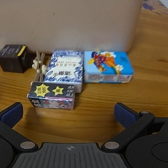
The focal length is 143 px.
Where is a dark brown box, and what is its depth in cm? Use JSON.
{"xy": [13, 61], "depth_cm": 19.7}
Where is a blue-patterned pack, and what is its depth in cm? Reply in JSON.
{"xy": [65, 68], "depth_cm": 18.4}
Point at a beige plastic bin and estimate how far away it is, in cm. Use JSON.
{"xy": [60, 13], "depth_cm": 16.8}
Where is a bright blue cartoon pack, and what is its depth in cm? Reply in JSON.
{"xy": [107, 67], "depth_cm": 18.3}
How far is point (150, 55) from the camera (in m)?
0.23
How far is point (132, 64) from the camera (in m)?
0.22
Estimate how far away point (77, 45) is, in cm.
20.7
